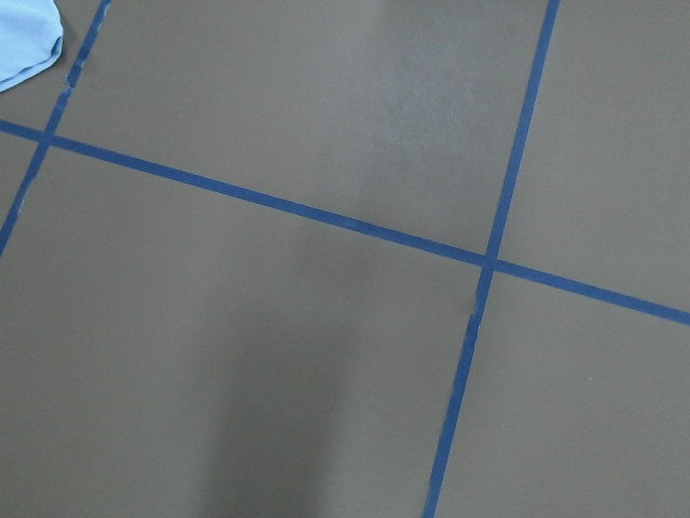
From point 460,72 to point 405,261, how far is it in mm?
179

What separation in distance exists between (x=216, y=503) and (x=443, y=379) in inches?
7.94

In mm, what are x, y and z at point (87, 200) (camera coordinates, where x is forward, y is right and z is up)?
(430, -223, 49)

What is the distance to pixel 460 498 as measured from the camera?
38.4 cm

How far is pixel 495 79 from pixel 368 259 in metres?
0.199

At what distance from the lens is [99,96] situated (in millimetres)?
447

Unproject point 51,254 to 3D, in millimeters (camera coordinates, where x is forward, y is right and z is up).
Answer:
(422, -250, 3)

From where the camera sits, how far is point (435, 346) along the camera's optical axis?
0.404 metres

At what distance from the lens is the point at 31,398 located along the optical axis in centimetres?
40.0

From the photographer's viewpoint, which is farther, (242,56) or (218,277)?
(242,56)

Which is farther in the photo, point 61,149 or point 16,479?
point 61,149

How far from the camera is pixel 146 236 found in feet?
1.388

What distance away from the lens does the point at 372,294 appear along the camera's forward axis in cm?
41.2

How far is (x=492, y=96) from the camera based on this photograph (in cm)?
44.2

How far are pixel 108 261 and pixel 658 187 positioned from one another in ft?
1.545

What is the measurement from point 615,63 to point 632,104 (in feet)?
0.136

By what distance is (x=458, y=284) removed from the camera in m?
0.413

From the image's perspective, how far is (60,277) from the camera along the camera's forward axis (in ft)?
1.371

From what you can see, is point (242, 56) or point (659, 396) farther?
point (242, 56)

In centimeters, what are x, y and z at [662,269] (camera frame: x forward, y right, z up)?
(41.3, 26.2, -1.0)

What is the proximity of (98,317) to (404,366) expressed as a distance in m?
0.255
